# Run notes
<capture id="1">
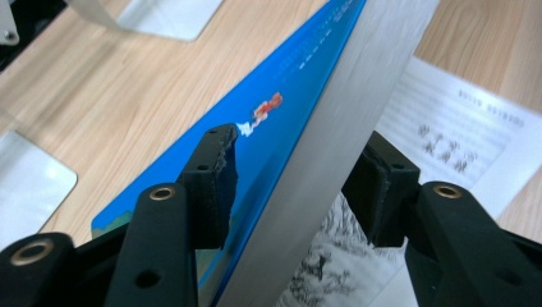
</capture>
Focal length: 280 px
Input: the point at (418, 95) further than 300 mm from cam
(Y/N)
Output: N.
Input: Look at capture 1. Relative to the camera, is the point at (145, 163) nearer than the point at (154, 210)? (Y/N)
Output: N.
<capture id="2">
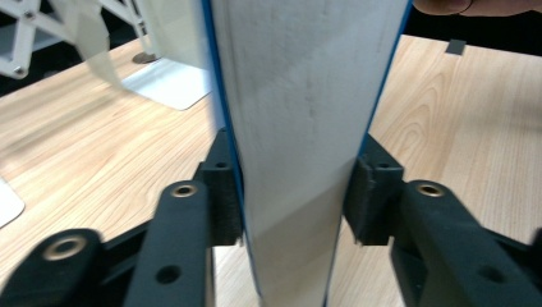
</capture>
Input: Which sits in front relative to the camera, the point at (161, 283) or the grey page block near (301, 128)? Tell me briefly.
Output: Going with the point at (161, 283).
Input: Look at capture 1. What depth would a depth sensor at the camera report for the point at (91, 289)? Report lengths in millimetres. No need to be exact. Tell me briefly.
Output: Estimated at 61 mm.
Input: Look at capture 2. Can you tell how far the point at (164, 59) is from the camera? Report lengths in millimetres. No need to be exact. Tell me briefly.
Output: Roughly 424 mm from the viewpoint.
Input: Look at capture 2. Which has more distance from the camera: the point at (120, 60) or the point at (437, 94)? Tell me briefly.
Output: It's the point at (120, 60).
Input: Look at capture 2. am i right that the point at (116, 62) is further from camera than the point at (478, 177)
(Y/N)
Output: Y.
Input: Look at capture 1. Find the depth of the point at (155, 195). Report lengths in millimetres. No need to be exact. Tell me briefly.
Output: About 73 mm from the camera.
